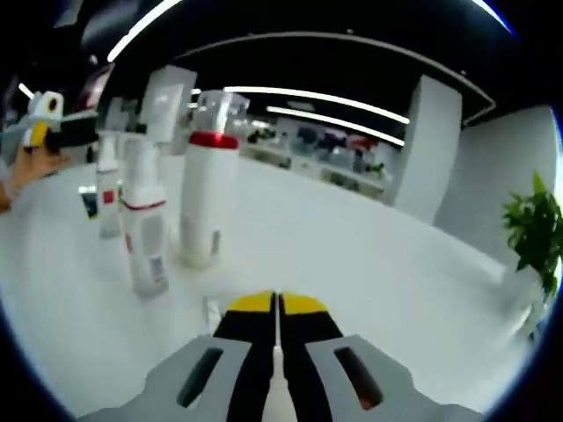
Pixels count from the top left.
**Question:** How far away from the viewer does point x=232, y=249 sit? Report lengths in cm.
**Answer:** Maybe 23.5 centimetres.

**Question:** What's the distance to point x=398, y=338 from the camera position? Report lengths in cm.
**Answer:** Depth: 13.6 centimetres.

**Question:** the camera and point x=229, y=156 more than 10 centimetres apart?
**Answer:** Yes

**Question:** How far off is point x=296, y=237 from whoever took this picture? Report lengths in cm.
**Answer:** 30.9 centimetres or so.

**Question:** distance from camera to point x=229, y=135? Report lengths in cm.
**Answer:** About 14.7 centimetres.

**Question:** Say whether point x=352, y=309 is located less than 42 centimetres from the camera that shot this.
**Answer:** Yes

